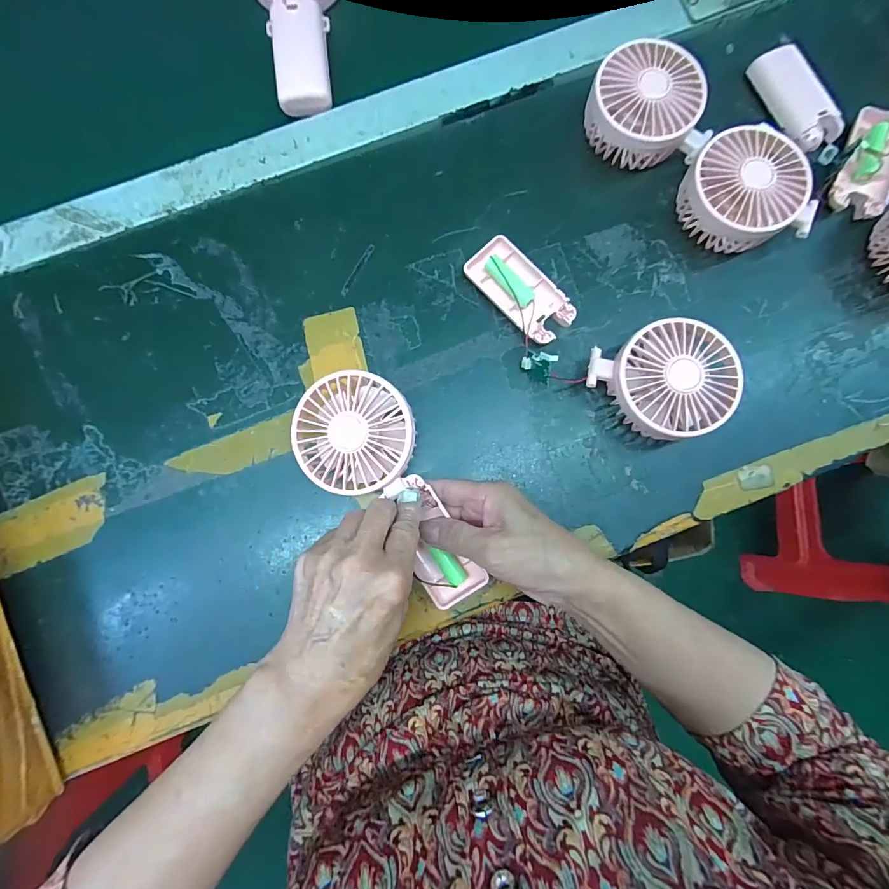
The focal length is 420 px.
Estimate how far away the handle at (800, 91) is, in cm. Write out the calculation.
Opposite edges: (767, 51), (828, 144)
True size ~ 9.3 cm
Size in the image = sqrt((828 - 767)**2 + (144 - 51)**2) = 111 px
Depth = focal length * true size / size in the image = 420 * 9.3 / 111 = 35.2 cm
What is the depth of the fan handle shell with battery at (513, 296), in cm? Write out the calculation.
Opposite edges: (474, 255), (555, 338)
True size ~ 9.6 cm
Size in the image = sqrt((555 - 474)**2 + (338 - 255)**2) = 116 px
Depth = focal length * true size / size in the image = 420 * 9.6 / 116 = 34.8 cm
